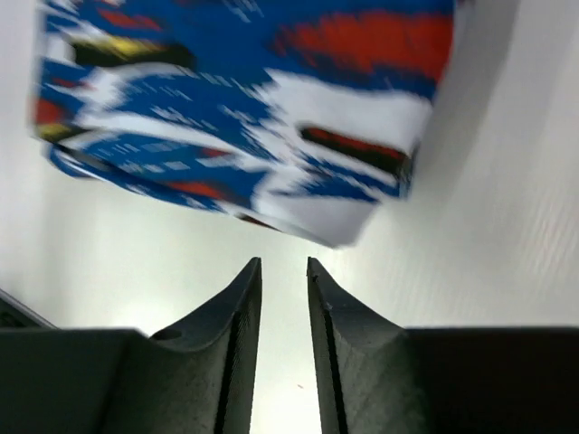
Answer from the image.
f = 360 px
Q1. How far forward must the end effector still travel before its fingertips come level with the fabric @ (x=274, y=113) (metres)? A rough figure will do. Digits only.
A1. 0.07

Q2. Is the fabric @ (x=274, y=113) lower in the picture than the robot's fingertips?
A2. no

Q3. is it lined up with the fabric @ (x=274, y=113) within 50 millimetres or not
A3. yes

